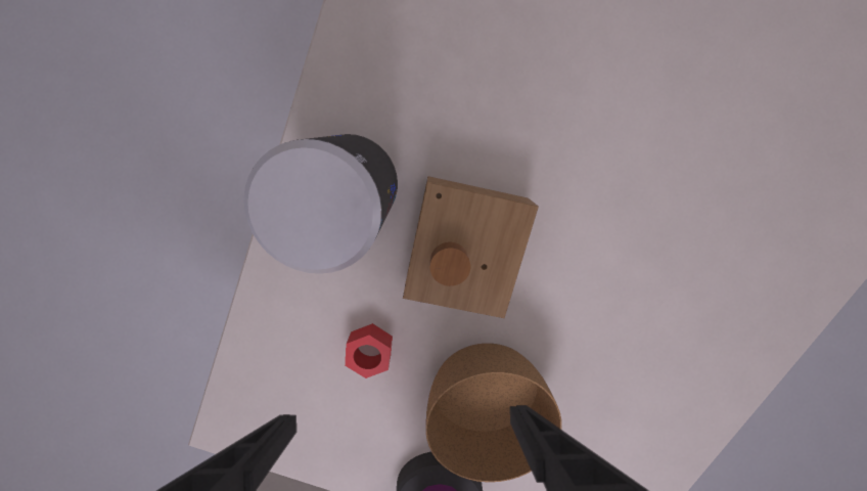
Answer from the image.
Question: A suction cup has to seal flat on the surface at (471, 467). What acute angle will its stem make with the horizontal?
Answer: 2 deg

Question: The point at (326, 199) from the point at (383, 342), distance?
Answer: 17cm

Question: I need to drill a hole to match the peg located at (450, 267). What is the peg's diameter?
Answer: 3cm

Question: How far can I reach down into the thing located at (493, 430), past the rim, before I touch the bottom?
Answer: 5cm

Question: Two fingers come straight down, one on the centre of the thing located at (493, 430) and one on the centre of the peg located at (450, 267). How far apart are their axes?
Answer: 15cm

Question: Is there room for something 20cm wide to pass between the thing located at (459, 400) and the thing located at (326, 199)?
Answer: no

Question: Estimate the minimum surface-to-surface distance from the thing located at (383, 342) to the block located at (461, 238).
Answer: 5cm

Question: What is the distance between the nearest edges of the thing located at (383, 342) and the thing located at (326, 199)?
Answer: 9cm

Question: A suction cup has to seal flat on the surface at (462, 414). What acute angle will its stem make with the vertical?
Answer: 0 deg

